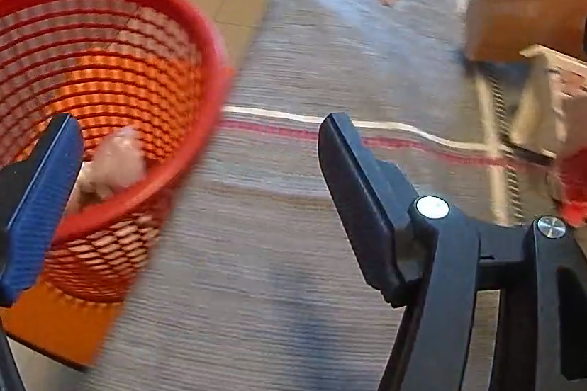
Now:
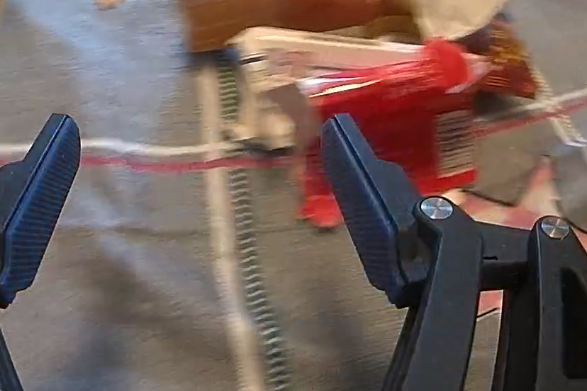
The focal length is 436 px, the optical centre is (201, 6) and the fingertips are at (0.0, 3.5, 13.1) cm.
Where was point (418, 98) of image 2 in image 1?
out of view
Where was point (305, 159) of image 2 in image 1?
[559, 168]
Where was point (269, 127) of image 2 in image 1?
[555, 134]
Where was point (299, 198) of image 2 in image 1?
[556, 202]
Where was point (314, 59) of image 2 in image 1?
[585, 83]
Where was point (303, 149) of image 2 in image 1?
[559, 159]
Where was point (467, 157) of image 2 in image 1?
out of view
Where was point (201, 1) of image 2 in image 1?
[500, 14]
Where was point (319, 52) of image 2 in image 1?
out of view
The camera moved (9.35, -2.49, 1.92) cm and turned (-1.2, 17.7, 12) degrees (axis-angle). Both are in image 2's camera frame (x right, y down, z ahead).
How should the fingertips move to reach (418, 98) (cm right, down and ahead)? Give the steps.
Match in image 1: out of view, so can't triangulate
Estimated depth ≈ 15.2 cm
Right of the camera ≈ 8.5 cm
Down from the camera ≈ 3.6 cm
Offset = (right, down, depth) - fingertips = (8.5, 3.6, 15.2) - (0.0, 3.5, 13.1) = (8.5, 0.1, 2.1) cm
If I closed now, would that point be between the fingertips? no
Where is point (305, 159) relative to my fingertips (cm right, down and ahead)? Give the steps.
Match in image 1: (559, 168)
Lens distortion: too large to triangulate
Estimated depth ≈ 18.3 cm
Right of the camera ≈ 4.7 cm
Down from the camera ≈ 6.9 cm
Offset = (right, down, depth) - fingertips = (4.7, 6.9, 18.3) - (0.0, 3.5, 13.1) = (4.7, 3.4, 5.2) cm
If I closed now, would that point be between the fingertips? no
